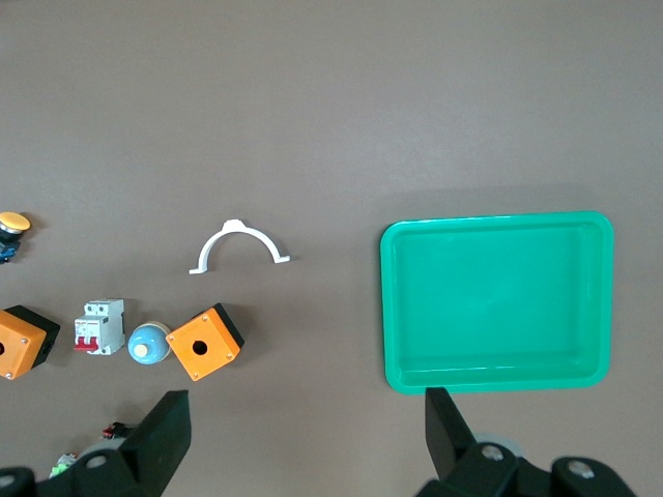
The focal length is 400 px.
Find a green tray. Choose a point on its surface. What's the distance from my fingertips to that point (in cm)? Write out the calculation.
Where the fingertips would meet: at (307, 396), depth ≈ 16.4 cm
Green tray: at (498, 300), depth ≈ 60.8 cm
Forward = object depth - fingertip depth = 60.8 - 16.4 = 44.4 cm
Right of the fingertips ≈ 26.1 cm
Down from the fingertips ≈ 1.7 cm
Straight-line distance = sqrt(forward^2 + right^2 + down^2) = sqrt(44.4^2 + 26.1^2 + 1.7^2) = 51.5 cm
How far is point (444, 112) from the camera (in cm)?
57.7
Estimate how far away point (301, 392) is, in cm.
63.7
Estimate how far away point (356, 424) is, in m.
0.642
